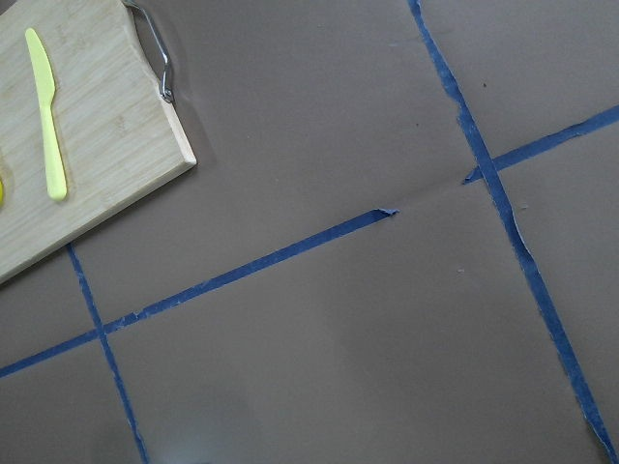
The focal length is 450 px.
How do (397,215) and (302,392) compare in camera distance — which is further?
(302,392)

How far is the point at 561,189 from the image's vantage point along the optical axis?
0.32 metres

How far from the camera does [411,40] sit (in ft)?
1.14

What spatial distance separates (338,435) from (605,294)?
0.23 m

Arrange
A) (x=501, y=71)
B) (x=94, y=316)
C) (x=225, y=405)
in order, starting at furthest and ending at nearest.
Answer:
(x=94, y=316), (x=225, y=405), (x=501, y=71)

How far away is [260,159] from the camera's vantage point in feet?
1.28

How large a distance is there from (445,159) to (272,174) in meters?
0.14

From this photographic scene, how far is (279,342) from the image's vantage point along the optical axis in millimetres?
393

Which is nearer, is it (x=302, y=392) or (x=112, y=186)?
(x=302, y=392)

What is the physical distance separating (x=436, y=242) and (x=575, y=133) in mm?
122

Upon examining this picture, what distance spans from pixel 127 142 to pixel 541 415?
1.355ft

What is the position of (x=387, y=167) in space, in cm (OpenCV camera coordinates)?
(6.1, -5.0, 35.6)

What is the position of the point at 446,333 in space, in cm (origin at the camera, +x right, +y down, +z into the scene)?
(10.5, 8.0, 34.7)

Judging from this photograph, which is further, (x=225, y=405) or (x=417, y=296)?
(x=225, y=405)

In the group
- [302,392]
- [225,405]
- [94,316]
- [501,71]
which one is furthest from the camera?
[94,316]

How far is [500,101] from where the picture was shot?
0.33m

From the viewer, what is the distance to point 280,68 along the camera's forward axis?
1.251 ft

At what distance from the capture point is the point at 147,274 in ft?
1.42

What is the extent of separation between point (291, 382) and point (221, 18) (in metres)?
0.33

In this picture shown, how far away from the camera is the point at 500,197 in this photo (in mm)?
331

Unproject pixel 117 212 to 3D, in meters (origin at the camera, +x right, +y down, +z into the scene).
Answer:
(-0.189, -0.018, 0.437)

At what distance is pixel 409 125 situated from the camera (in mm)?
349

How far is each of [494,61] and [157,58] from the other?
11.60 inches
